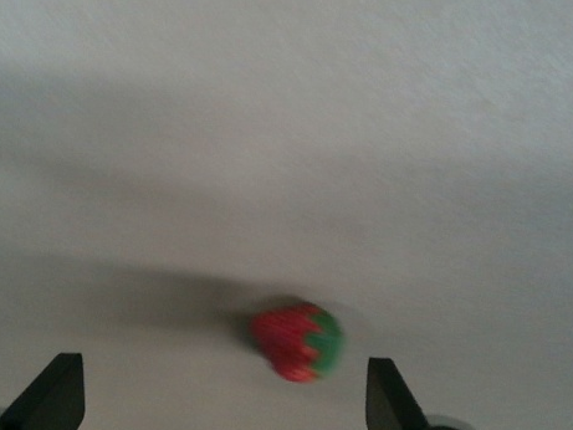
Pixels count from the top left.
| fingertips to the strawberry along approach axis | 0.026 metres. |
| the strawberry L-R distance from jaws | Right: 0.028 metres. |
| the strawberry height off gripper centerline, wrist view | Up: 0.006 metres. |
